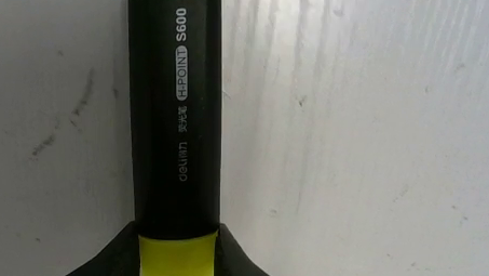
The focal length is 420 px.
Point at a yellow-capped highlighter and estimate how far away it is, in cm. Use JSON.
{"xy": [174, 15], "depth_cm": 10.7}
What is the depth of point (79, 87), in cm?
12.6
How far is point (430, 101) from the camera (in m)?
0.132
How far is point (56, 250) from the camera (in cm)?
15.2
